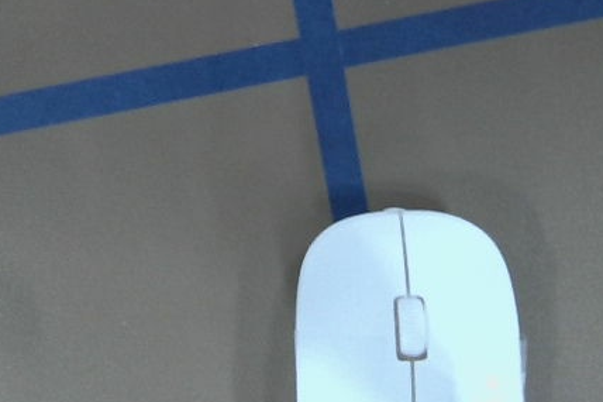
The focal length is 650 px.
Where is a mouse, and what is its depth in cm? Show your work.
Pixel: (410, 370)
Edge pixels: (295, 343), (520, 343)
Span in the image = 520 - 295 = 225 px
Actual span ≈ 5.5 cm
Distance from the camera = focal length · actual span / span in the image = 650 · 5.5 / 225 = 15.9 cm
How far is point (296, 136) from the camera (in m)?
0.17
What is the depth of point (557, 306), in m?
0.18
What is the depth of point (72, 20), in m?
0.17
